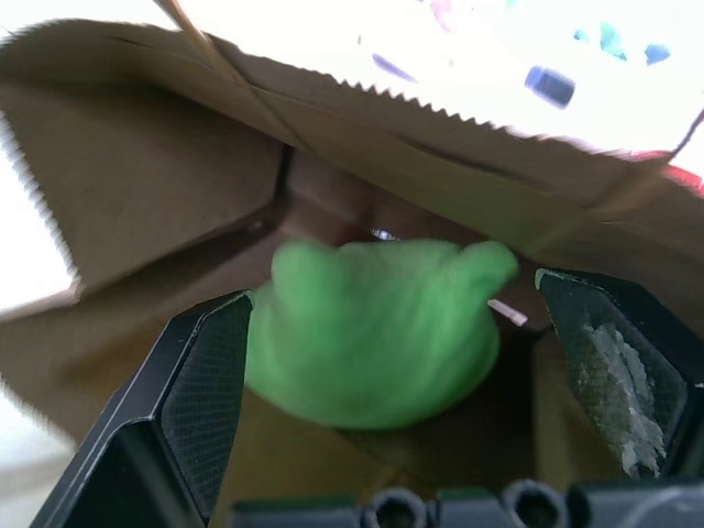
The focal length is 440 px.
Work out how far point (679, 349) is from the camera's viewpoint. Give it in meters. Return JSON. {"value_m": 0.062}
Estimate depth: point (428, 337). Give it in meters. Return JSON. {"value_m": 0.120}
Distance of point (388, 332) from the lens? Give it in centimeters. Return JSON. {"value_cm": 12.0}
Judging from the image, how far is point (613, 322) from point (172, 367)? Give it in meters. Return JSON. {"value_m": 0.073}
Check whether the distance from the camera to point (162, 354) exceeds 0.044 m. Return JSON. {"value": true}
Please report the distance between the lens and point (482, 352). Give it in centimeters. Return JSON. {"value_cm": 12.7}
